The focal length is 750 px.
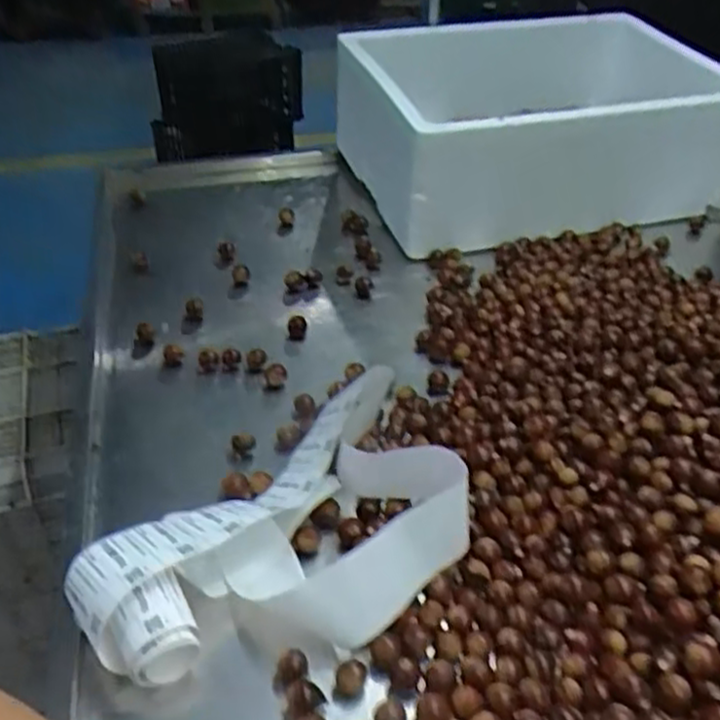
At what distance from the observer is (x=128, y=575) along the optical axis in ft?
1.736

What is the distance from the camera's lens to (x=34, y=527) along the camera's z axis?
1.037 meters

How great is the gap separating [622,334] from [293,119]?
6.300 ft

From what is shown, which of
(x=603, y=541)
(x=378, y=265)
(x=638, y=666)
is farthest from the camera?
(x=378, y=265)

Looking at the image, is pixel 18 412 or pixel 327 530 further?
pixel 18 412

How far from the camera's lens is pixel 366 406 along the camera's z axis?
2.250 ft

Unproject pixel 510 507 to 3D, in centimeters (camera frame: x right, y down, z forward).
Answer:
(13.0, 12.8, 64.8)

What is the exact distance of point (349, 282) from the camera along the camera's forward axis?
37.50 inches

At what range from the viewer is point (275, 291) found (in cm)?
93.3

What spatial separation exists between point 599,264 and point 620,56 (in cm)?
46.0

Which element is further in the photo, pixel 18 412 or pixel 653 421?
pixel 18 412

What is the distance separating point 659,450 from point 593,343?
0.173 meters

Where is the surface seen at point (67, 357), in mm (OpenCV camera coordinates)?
(-455, -4, 1164)

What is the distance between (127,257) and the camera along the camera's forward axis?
0.963 m

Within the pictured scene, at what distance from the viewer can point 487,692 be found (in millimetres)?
524

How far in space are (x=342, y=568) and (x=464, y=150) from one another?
519 millimetres

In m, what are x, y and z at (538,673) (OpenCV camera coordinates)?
(0.127, 0.223, 0.532)

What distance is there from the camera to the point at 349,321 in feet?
2.882

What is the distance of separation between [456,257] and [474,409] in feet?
0.982

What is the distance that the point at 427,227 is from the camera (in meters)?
1.062

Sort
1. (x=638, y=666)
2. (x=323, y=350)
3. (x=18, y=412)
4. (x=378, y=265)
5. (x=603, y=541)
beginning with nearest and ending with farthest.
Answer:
1. (x=638, y=666)
2. (x=603, y=541)
3. (x=323, y=350)
4. (x=378, y=265)
5. (x=18, y=412)

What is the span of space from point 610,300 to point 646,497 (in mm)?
329
